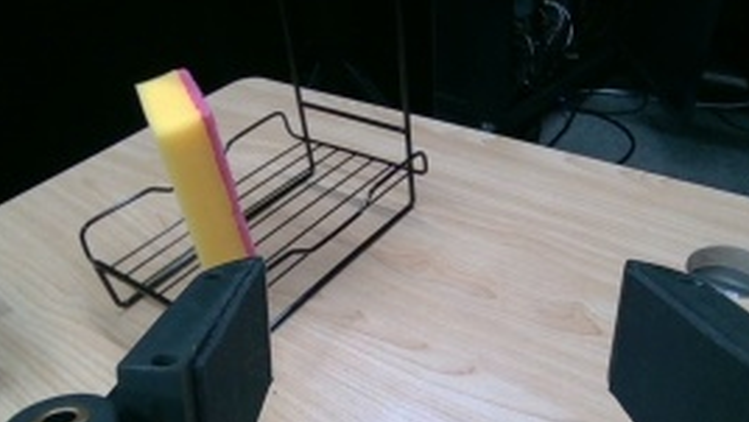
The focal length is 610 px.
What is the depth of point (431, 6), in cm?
146.3
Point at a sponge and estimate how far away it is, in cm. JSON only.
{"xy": [174, 104], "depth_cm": 29.8}
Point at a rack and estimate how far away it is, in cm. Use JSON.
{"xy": [325, 191], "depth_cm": 49.6}
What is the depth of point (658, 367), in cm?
9.1
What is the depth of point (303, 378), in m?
0.347
